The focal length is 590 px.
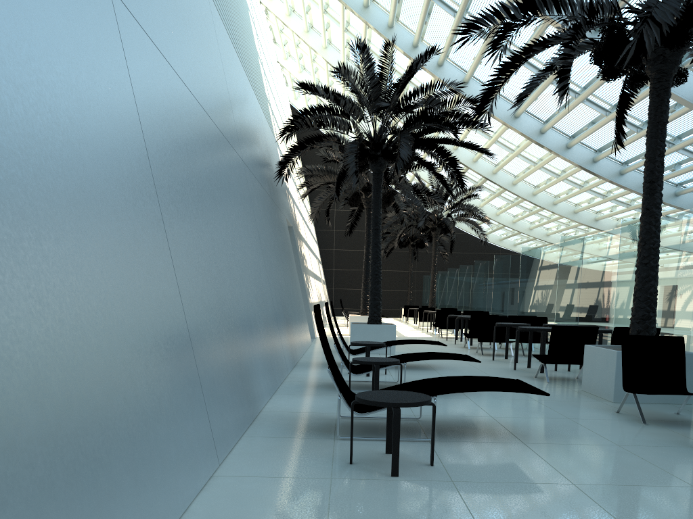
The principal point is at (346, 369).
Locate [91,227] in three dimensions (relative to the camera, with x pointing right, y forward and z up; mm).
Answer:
(-1207, 2796, 673)

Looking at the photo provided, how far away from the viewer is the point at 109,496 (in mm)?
2443

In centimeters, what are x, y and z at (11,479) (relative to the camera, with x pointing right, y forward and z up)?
(-103, 181, -34)

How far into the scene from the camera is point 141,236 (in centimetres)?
350

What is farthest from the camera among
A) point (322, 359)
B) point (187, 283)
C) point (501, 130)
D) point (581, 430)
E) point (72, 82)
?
point (501, 130)

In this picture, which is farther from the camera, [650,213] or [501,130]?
[501,130]

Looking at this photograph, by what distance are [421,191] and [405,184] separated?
2.13 metres

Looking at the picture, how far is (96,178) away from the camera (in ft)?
9.75

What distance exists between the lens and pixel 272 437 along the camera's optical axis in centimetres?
511

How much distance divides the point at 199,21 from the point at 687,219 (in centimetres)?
737

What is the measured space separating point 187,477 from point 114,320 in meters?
1.08

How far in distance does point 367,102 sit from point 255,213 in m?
5.11

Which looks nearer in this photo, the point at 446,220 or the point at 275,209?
the point at 275,209

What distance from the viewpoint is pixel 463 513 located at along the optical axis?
134 inches

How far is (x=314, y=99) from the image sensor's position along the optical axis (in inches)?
1303

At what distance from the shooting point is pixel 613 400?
24.0 ft

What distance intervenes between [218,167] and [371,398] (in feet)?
12.5

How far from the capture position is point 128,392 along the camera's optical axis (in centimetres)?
285

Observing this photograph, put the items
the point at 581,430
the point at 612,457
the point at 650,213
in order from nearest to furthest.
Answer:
the point at 612,457 → the point at 581,430 → the point at 650,213

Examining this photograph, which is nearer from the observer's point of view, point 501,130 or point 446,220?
point 501,130

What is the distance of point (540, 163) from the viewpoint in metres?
21.2

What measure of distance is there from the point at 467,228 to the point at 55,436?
1451 inches

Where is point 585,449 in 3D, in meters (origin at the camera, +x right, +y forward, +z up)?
(2.01, 4.97, -0.67)
